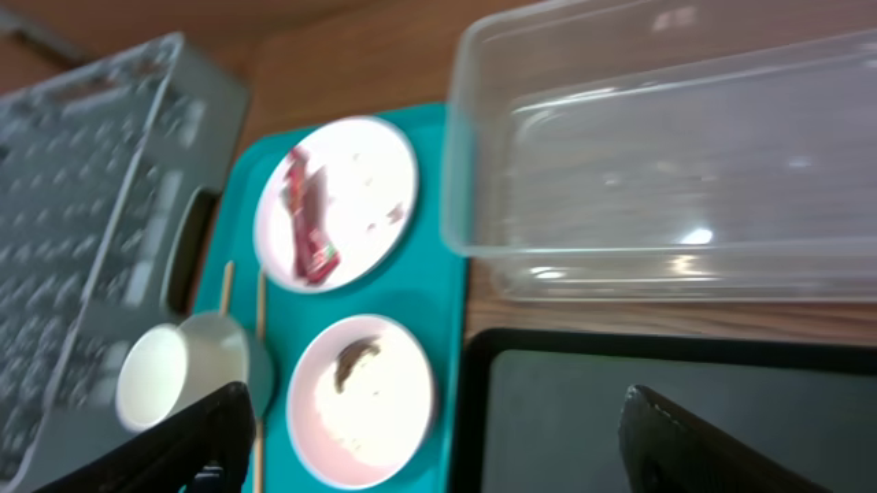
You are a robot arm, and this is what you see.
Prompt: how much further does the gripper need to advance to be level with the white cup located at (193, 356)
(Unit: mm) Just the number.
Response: 201

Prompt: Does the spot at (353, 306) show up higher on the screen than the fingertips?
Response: yes

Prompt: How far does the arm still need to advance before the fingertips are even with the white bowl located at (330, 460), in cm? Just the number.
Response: 15.8

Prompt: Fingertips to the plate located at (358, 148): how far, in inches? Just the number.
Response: 15.7

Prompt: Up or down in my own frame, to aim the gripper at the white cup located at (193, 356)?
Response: down

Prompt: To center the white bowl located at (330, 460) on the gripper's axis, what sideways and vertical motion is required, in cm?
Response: left 7.7, down 20.9

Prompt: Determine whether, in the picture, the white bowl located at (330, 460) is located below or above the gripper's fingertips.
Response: below

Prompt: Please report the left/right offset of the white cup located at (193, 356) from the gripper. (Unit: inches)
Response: left 7.4

